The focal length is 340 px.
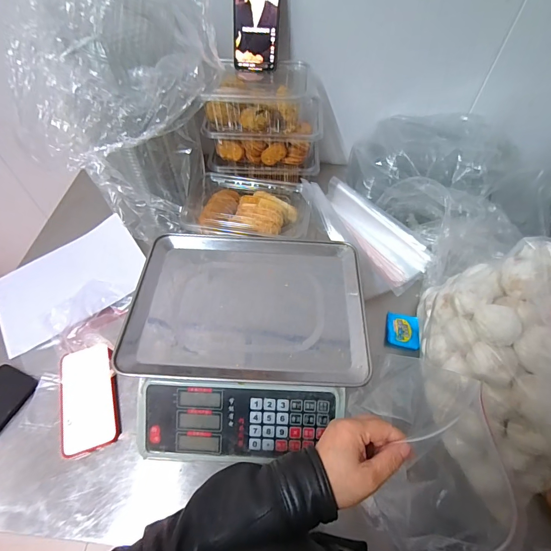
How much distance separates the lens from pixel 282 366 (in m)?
0.436

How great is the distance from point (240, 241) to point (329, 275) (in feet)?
0.511

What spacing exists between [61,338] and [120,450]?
0.217 meters

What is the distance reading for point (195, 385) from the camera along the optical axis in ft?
1.456

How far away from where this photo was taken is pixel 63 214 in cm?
76.8

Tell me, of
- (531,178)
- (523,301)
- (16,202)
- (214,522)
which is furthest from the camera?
(16,202)

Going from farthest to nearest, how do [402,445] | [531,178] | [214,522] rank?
[531,178]
[402,445]
[214,522]

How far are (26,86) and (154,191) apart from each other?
0.252m

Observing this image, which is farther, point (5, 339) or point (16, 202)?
point (16, 202)

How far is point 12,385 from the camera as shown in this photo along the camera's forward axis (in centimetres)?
52.6

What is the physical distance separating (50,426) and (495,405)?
0.605 metres

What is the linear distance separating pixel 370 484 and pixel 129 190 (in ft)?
1.991

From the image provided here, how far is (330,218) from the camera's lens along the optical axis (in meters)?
0.643

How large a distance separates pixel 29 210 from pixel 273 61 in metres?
1.308

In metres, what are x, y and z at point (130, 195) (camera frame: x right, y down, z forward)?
(-0.278, -0.152, 0.649)

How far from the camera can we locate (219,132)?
0.668m

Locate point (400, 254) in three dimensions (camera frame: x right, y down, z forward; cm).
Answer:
(25.2, -4.2, 67.3)

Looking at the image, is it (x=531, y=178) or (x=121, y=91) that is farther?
(x=531, y=178)

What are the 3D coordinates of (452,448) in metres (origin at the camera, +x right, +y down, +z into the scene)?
(0.230, 0.226, 0.433)

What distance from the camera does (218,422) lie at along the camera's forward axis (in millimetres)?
444

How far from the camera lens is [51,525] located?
43.4cm

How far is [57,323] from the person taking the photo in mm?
579

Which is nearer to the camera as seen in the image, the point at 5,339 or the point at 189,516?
the point at 189,516
